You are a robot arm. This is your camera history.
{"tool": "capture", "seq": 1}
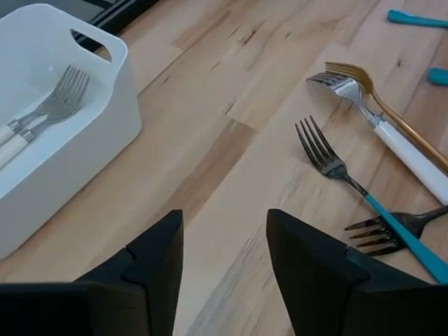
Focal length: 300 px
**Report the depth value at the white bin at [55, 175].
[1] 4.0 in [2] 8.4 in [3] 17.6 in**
2

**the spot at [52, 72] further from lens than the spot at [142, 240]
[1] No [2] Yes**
2

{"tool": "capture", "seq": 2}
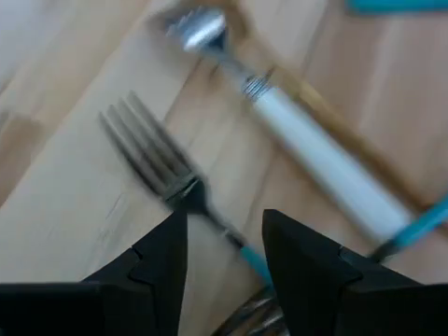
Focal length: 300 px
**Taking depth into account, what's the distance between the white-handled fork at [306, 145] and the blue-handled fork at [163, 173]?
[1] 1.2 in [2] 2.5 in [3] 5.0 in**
2

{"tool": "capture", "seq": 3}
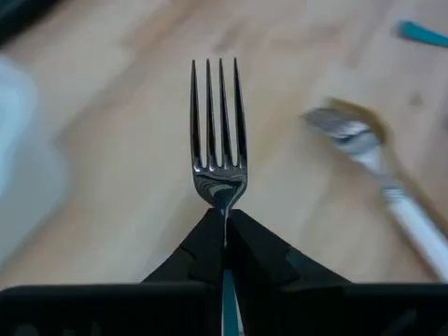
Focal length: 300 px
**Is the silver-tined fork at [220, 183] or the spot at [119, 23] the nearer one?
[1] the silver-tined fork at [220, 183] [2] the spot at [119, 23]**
1

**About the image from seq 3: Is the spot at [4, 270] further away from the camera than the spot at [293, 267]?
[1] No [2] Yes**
2

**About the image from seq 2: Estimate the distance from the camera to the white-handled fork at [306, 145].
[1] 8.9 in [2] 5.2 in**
2

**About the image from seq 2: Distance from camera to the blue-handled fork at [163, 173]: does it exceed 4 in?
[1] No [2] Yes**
2

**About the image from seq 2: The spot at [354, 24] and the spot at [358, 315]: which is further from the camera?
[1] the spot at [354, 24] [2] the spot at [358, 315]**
1

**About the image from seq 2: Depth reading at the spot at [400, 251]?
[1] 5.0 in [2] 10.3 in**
1

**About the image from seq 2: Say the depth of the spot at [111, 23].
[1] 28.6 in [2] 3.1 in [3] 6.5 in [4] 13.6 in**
3

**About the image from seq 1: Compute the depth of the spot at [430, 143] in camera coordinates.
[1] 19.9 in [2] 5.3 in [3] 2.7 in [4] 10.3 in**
4

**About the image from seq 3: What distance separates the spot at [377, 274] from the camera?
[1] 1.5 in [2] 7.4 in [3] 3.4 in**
2

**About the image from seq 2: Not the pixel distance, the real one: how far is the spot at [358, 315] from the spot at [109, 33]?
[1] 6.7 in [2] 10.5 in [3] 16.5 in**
1

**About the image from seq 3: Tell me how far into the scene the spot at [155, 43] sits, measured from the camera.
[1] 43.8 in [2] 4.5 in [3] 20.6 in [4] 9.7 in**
4

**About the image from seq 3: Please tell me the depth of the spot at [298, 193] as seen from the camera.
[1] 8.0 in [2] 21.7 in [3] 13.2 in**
1

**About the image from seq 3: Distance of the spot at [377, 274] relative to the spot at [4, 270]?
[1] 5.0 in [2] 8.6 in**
2

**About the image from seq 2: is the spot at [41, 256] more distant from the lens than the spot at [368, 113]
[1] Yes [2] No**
2

